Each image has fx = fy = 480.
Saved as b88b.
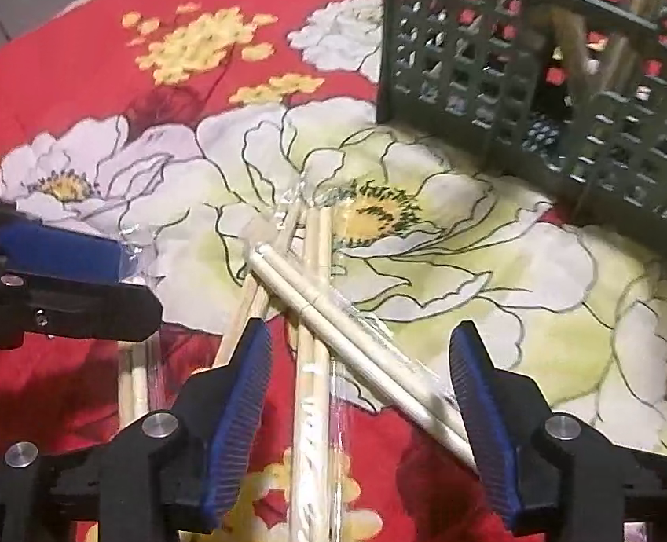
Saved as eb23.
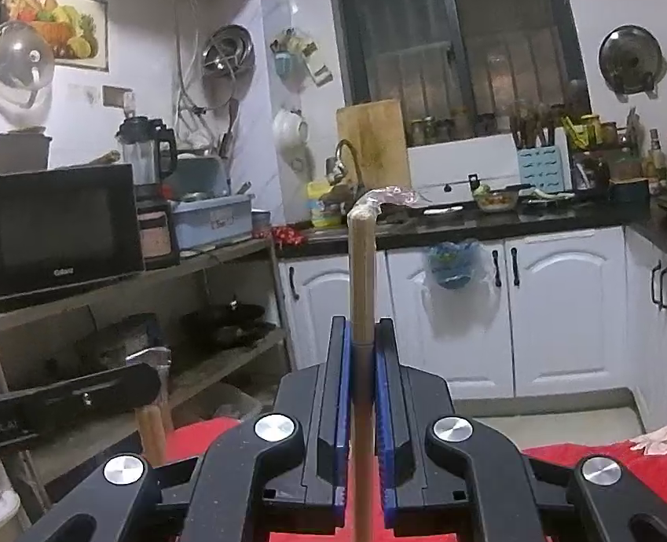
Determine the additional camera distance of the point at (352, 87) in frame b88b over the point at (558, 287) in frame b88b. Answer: Around 7.9 centimeters deeper.
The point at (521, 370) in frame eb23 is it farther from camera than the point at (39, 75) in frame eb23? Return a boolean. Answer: true
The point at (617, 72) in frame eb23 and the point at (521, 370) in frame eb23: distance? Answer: I'd say 129.9 centimeters.
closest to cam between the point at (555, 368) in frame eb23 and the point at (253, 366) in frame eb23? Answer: Pretty sure it's the point at (555, 368) in frame eb23.
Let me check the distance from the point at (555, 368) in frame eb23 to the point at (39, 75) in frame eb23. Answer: About 193.6 centimeters, straight-line.
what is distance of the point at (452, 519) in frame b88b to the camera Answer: Roughly 12.9 centimeters from the viewpoint.
